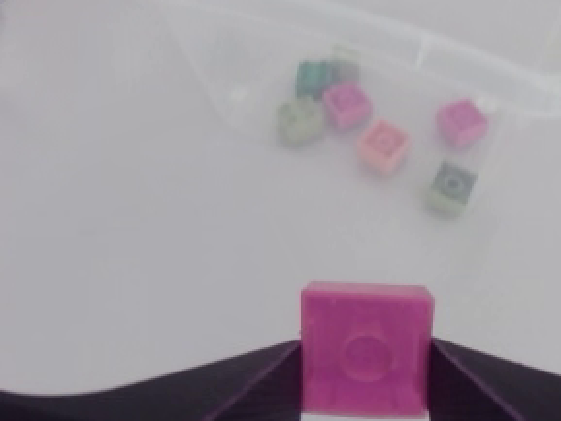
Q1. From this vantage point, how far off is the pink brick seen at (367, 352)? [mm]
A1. 95 mm.

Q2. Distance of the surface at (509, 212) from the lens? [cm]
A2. 31.2 cm.

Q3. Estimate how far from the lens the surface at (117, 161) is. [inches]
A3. 15.7 in.

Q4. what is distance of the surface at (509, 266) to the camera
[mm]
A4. 290 mm.

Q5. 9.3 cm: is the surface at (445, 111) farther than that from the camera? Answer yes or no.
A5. Yes.

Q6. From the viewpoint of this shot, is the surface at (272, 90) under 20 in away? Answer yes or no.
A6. Yes.

